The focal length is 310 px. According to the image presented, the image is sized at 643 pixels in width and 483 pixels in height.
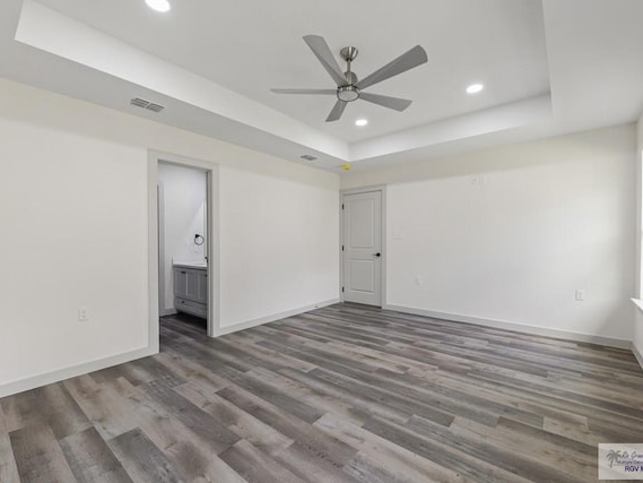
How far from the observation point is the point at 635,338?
3271 mm

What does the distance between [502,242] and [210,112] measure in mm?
3982

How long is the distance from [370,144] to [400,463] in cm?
413

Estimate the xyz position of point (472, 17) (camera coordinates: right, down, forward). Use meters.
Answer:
(1.09, -1.61, 2.21)

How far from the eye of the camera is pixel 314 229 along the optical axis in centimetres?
546

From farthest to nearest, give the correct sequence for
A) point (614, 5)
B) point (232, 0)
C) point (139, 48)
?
1. point (139, 48)
2. point (232, 0)
3. point (614, 5)

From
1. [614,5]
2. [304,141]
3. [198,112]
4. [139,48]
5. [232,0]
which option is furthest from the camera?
[304,141]

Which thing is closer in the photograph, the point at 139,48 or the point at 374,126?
the point at 139,48

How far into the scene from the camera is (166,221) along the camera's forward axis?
509 centimetres

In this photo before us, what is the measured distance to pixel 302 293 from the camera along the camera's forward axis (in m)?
5.22

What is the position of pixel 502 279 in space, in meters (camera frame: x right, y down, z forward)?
(2.48, 0.53, 4.22)

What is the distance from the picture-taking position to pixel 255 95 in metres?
3.38

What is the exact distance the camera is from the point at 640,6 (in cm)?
168

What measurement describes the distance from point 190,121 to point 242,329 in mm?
2676

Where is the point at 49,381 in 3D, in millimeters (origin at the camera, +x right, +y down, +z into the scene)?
(-2324, 1195, 2614)

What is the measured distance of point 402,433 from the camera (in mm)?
1958

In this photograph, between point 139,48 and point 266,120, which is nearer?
point 139,48

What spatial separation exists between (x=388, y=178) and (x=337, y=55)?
9.68 ft

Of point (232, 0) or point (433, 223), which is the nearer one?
point (232, 0)

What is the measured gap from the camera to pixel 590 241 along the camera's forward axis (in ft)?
11.9

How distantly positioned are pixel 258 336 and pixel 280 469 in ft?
7.69

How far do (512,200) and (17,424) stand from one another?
5339 millimetres

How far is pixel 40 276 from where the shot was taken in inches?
102
